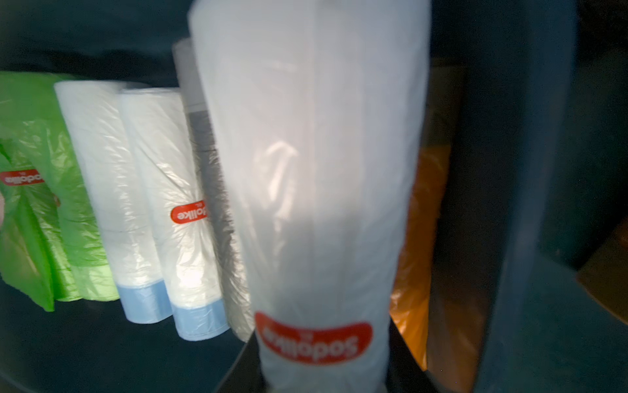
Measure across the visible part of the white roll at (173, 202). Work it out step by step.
True size ~ 14.1 cm
Edges: (147, 88), (205, 338)
Apparent size = sqrt((205 - 147)**2 + (338 - 88)**2) = 257 px
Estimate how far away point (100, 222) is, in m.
0.136
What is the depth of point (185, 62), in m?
0.101
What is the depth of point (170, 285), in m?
0.136
